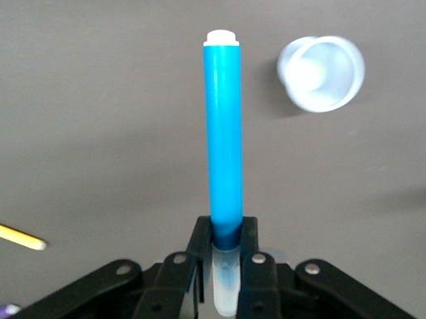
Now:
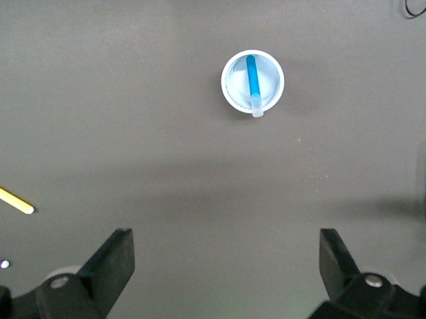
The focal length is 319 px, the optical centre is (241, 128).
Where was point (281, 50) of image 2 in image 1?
[334, 32]
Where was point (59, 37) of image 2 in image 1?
[56, 31]
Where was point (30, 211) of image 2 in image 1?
[40, 246]
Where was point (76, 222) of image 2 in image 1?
[99, 251]
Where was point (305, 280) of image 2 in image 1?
[359, 276]
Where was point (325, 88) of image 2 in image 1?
[382, 72]
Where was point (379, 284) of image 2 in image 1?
on the gripper
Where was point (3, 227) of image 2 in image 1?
[6, 268]
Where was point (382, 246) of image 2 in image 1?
out of view
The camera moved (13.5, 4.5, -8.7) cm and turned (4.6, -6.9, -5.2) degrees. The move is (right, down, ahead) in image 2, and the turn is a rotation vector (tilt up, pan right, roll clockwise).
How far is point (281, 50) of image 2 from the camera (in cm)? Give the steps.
In image 1: (334, 32)
Lens distortion: small
Corrected for the turn = (334, 32) rotated by (-4.6, 6.9, 5.2) degrees = (383, 66)
Disparity in x = 383 − 281 = 102 px
Pixels from centre = 383 − 241 = 142 px
Depth = (focal length × move right − pixels from centre × move ahead) / disparity = (319 × 13.5 − 142 × (-8.7)) / 102 = (4306.5 − (-1235.4)) / 102 = 5541.9 / 102 = 54.3 cm
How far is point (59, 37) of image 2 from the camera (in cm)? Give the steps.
In image 1: (56, 31)
Lens distortion: small
Corrected for the turn = (56, 31) rotated by (-4.6, 6.9, 5.2) degrees = (115, 50)
Disparity in x = 115 − 59 = 56 px
Pixels from centre = 115 − 241 = -126 px
Depth = (focal length × move right − pixels from centre × move ahead) / disparity = (319 × 13.5 − (-126) × (-8.7)) / 56 = (4306.5 − 1096.2) / 56 = 3210.3 / 56 = 57.3 cm
